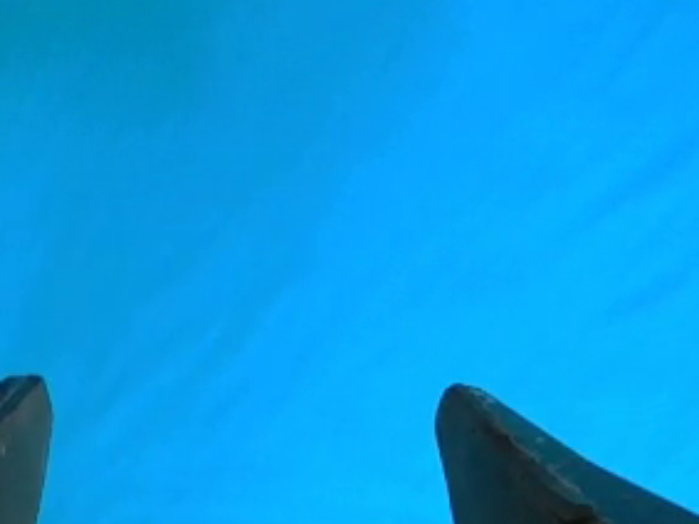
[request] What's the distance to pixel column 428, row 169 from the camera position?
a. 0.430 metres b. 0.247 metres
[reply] b.
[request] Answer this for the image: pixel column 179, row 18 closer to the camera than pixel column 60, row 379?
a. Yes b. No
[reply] a.
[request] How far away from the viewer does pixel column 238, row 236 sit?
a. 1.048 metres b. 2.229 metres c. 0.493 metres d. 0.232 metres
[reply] d.
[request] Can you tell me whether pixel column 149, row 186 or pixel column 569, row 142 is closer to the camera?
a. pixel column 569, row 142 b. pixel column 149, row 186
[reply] b.
